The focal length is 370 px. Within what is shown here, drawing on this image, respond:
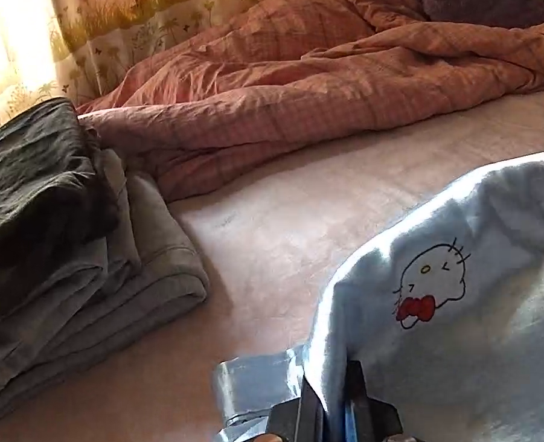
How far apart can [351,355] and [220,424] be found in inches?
4.42

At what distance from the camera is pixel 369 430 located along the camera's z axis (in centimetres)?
7.5

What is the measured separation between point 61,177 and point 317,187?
24.3 cm

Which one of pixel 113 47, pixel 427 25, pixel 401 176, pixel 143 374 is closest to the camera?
pixel 143 374

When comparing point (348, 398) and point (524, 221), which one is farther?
point (524, 221)

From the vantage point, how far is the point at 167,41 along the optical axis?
1133mm

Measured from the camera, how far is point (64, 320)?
0.781 feet

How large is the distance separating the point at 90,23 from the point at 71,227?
1.15 m

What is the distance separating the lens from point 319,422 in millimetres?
84

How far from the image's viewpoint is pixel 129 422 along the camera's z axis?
7.94 inches

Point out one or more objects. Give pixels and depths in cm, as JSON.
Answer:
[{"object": "light blue satin pants", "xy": [509, 295], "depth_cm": 12.4}, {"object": "rumpled pink quilt", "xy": [328, 72], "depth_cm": 47.9}]

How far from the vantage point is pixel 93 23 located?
1021 mm

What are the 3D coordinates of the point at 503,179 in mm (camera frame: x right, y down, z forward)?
(88, -19, 123)

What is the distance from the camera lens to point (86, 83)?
3.573 feet

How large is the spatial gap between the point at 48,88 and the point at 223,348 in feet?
3.99

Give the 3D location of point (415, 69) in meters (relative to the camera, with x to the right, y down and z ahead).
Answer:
(0.197, -0.227, 0.479)

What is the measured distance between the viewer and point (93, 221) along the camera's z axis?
0.811ft

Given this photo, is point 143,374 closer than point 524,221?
No
